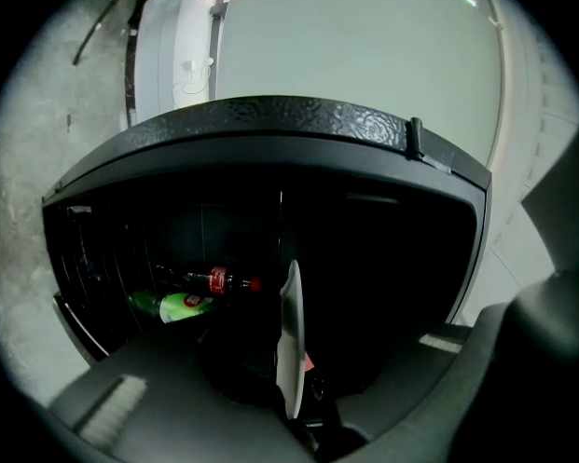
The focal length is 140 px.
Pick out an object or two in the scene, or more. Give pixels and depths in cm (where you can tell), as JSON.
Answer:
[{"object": "cola bottle", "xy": [216, 281], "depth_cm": 21.6}, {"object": "plate", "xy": [290, 343]}, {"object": "green bottle", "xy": [176, 306], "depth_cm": 16.6}]

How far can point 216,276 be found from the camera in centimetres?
22.1

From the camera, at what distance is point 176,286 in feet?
0.66

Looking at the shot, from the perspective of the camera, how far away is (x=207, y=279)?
221mm

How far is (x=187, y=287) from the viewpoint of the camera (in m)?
0.21

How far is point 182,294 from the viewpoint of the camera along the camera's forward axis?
187 millimetres

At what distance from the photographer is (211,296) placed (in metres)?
0.21

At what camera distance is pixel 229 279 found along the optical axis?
0.23 metres
